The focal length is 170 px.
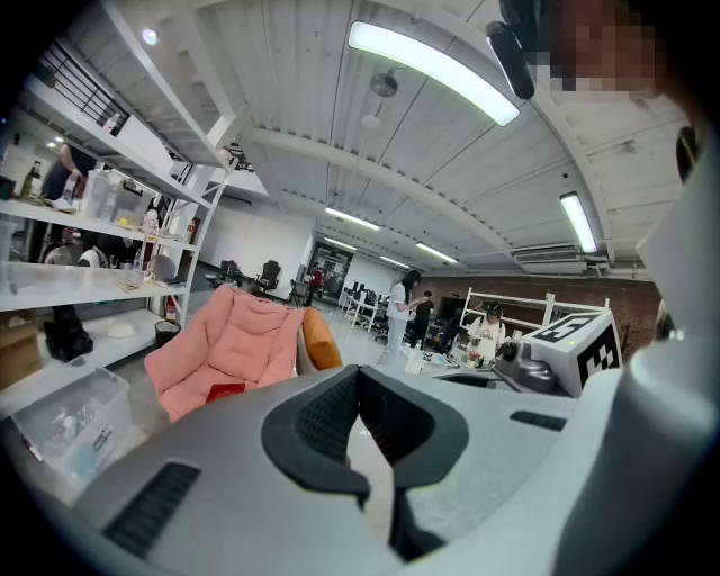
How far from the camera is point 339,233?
16.741 feet

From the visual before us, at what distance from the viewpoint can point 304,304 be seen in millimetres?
4995

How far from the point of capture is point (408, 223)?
3.73 meters

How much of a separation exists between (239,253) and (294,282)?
6.364 ft

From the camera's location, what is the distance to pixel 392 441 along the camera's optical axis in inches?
2.58

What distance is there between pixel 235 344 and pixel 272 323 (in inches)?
10.49

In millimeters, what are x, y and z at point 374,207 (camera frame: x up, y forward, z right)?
(1690, 3524, 328)

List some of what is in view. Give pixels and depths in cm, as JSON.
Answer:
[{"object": "book", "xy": [226, 392], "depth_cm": 59.4}, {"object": "pink armchair", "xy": [236, 343], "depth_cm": 87.0}]

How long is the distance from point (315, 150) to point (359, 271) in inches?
140.01

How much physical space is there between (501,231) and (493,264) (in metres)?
1.69

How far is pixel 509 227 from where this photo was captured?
2.32 m

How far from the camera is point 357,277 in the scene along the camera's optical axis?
5.12 meters

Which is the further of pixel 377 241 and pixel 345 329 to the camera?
pixel 377 241

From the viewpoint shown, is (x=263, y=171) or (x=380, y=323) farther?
(x=380, y=323)

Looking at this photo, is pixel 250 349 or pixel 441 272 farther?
pixel 441 272

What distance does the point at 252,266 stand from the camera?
459.4 centimetres

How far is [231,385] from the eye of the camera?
644mm

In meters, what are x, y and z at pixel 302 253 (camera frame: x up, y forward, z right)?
(0.930, 4.920, -1.714)
